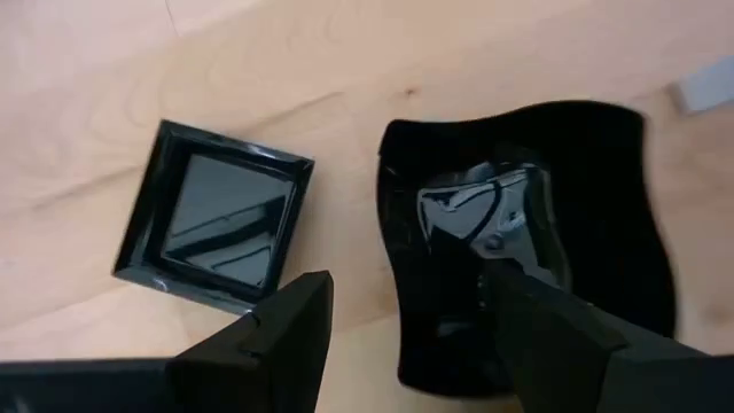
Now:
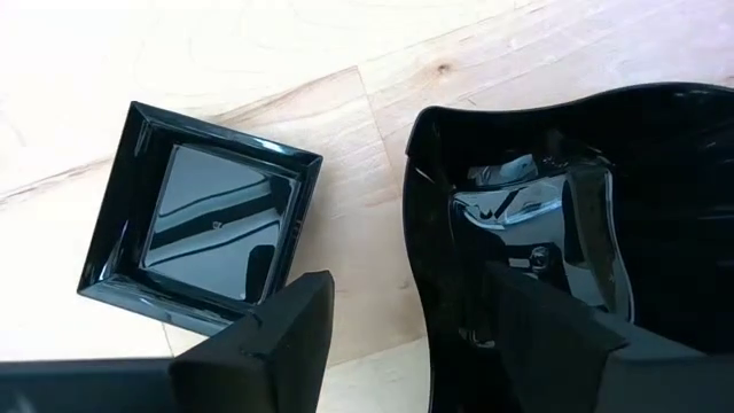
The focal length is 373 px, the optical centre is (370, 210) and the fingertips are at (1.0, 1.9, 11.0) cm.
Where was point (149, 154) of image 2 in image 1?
[172, 162]
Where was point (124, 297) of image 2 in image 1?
[149, 279]
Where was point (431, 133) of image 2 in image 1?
[397, 141]
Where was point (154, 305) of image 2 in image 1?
[172, 286]
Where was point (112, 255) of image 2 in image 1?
[138, 245]
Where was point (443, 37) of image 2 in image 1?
[410, 68]
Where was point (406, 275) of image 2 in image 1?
[384, 260]
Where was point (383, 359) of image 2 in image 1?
[364, 331]
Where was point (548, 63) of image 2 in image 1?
[495, 87]
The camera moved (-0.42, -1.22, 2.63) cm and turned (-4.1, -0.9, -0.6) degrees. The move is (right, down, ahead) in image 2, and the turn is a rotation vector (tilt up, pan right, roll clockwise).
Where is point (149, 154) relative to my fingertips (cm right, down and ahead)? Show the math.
Match in image 1: (172, 162)
Lens distortion: small
With the camera's turn undone = (172, 162) rotated by (4.1, 0.9, 0.6) degrees = (178, 133)
Disparity in x = 178 - 149 = 29 px
Pixels from centre = 178 - 370 = -192 px
Depth = (focal length * move right - pixels from centre * move ahead) / disparity = (373 * (-0.42) - (-192) * 2.63) / 29 = (-156.66 - (-504.96)) / 29 = 348.3 / 29 = 12.0 cm
Right of the camera = (x - centre x) * depth / focal length = (149 - 370) * 12.0 / 373 = -7.1 cm
Down from the camera = (y - centre y) * depth / focal length = (154 - 210) * 12.0 / 373 = -1.8 cm
Offset = (right, down, depth) - fingertips = (-7.1, -1.8, 12.0) - (1.0, 1.9, 11.0) = (-8.1, -3.7, 1.0) cm
Would the fingertips close on that exact spot? no
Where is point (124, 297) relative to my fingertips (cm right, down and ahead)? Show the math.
Match in image 1: (149, 279)
Lens distortion: small
With the camera's turn undone = (149, 279) rotated by (4.1, 0.9, 0.6) degrees = (159, 249)
Disparity in y = 249 - 297 = -48 px
Pixels from centre = 249 - 210 = 39 px
Depth = (focal length * move down - pixels from centre * move ahead) / disparity = (373 * (-1.22) - 39 * 2.63) / (-48) = (-455.06 - 102.57) / (-48) = -557.63 / (-48) = 11.6 cm
Right of the camera: about -7.8 cm
Down from the camera: about 2.8 cm
Offset = (right, down, depth) - fingertips = (-7.8, 2.8, 11.6) - (1.0, 1.9, 11.0) = (-8.8, 0.9, 0.6) cm
Would the fingertips close on that exact spot? no
